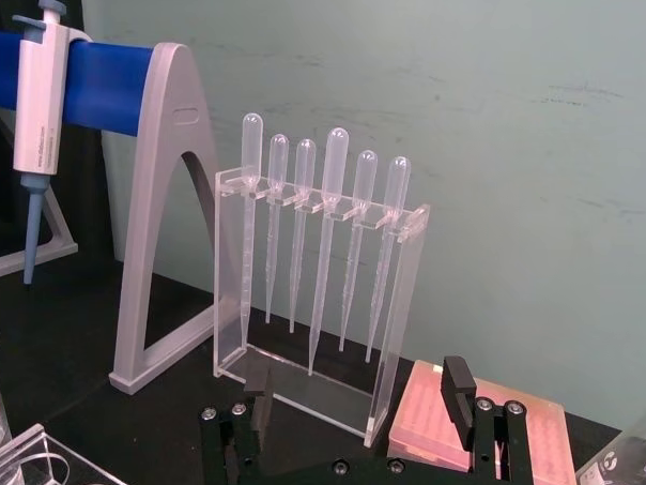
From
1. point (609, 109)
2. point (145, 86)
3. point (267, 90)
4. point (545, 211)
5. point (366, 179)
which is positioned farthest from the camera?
point (267, 90)

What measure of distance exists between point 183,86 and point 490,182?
0.46 m

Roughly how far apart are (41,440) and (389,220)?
0.781 ft

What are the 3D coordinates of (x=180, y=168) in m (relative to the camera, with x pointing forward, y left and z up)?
(0.853, 0.289, 0.150)

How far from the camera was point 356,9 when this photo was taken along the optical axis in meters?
0.61

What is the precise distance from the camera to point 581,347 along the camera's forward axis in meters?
0.63

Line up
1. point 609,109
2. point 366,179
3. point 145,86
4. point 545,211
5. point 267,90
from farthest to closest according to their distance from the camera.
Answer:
point 267,90
point 545,211
point 609,109
point 145,86
point 366,179

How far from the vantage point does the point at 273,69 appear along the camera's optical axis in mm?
699

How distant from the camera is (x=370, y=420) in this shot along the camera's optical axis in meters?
0.33

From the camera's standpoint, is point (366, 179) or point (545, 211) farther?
point (545, 211)

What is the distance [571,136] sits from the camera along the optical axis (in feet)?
1.81

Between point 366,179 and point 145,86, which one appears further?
point 145,86

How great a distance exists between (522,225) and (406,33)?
1.059ft

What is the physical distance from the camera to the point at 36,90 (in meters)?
0.33

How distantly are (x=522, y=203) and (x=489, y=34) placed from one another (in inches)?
9.28

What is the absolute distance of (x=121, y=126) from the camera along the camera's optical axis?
1.099ft

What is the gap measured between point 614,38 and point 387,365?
49.5 centimetres

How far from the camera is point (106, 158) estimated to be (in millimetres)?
925

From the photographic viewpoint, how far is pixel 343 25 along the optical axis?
0.63 metres

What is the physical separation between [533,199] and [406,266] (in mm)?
402

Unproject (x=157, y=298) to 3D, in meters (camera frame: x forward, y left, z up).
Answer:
(0.501, 0.196, -0.066)

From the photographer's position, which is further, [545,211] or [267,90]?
[267,90]

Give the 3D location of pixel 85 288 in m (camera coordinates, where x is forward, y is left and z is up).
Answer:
(0.509, 0.288, -0.056)
